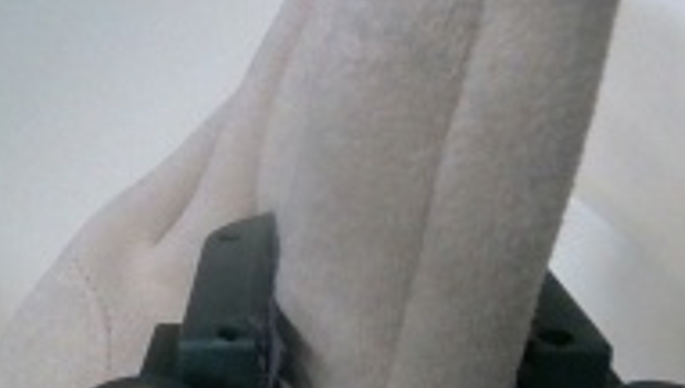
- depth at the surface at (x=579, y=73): 72 mm
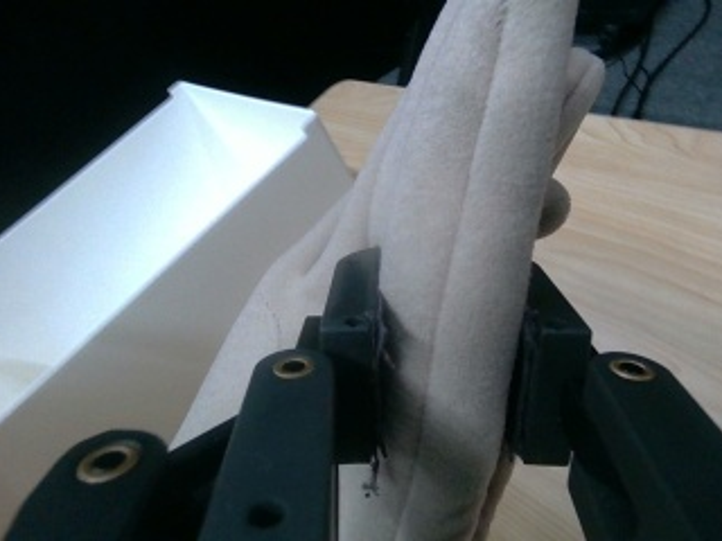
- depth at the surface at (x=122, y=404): 276 mm
